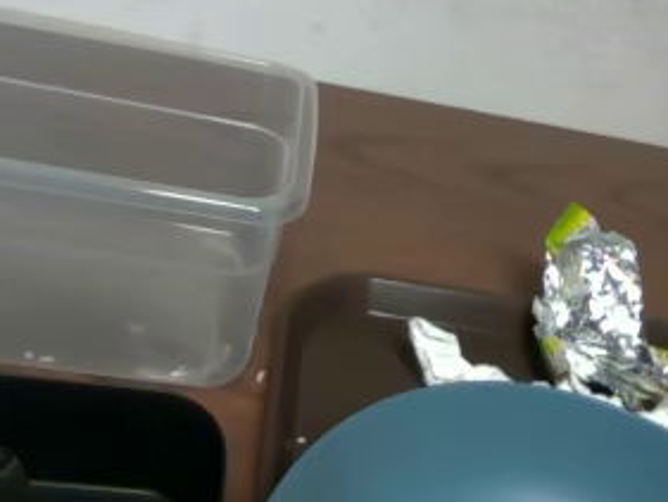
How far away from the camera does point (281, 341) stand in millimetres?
348

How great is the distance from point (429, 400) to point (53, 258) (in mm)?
144

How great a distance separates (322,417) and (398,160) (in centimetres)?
25.2

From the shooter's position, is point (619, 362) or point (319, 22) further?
point (319, 22)

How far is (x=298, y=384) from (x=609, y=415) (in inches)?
5.13

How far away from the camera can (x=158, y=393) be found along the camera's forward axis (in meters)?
0.258

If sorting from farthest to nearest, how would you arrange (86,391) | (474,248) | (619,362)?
(474,248) → (619,362) → (86,391)

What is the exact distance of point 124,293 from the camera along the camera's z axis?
296mm

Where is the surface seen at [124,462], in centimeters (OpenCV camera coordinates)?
(-7.2, 7.3, 27.5)

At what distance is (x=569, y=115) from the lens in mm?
627

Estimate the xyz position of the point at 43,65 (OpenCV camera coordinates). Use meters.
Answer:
(-0.135, -0.087, 0.366)

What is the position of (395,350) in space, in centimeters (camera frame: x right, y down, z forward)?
(3.0, 4.7, 36.9)

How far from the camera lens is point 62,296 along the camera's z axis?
0.296 meters

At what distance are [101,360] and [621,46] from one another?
18.57 inches

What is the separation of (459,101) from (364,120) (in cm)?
9.4

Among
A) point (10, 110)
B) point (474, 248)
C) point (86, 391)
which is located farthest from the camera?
point (474, 248)

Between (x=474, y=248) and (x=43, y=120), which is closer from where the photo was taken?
(x=43, y=120)

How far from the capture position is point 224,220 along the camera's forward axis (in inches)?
10.66

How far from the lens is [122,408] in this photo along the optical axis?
261 millimetres

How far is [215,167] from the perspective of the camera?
15.35 inches

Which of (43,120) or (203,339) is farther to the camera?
(43,120)

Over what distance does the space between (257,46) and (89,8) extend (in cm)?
12.7

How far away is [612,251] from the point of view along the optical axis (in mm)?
371
